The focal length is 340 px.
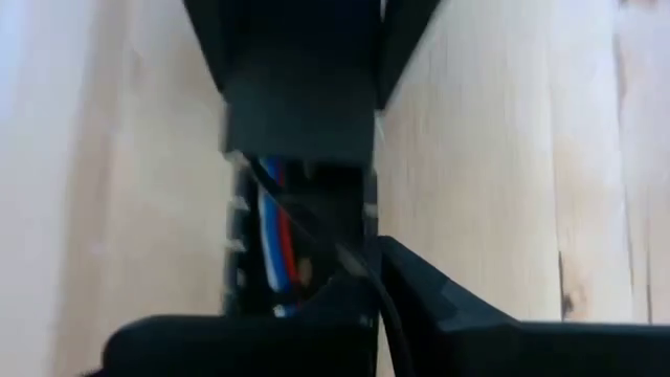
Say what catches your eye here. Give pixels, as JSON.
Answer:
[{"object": "ziptie", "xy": [304, 214]}]

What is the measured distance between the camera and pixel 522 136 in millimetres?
193

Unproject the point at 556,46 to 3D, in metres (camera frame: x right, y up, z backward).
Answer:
(0.132, 0.088, -0.202)

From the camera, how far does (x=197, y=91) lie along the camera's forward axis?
16.2 centimetres

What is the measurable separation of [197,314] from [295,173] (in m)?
0.082

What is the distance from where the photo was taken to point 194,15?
0.339ft

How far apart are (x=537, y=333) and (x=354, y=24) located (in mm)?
115

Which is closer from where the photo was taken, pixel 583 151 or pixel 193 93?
pixel 193 93

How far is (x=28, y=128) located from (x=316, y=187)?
134 millimetres

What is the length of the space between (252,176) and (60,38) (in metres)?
0.122

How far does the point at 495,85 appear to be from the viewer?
0.196 meters

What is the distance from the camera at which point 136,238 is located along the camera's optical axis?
14.8 cm

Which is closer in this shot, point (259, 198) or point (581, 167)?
point (259, 198)

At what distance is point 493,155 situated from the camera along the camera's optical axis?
18.9cm

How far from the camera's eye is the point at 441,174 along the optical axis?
182 mm

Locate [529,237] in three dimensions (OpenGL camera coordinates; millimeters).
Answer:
(105, -25, -185)

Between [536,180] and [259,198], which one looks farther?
[536,180]

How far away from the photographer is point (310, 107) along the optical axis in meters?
0.118
